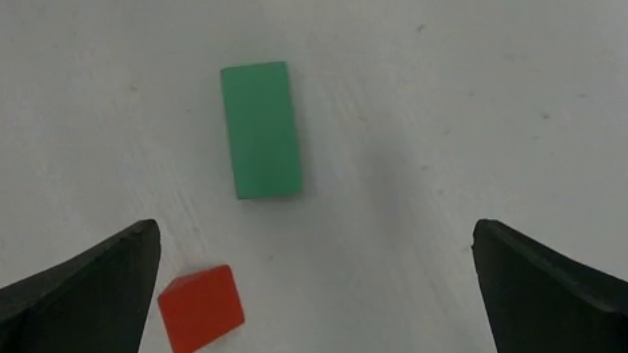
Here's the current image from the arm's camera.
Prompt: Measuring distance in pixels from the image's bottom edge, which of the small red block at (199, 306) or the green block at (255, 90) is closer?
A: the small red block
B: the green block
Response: A

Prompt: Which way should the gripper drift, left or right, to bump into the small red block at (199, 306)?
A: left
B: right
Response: A

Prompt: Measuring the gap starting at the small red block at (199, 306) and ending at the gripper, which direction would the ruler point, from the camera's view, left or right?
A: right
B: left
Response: A

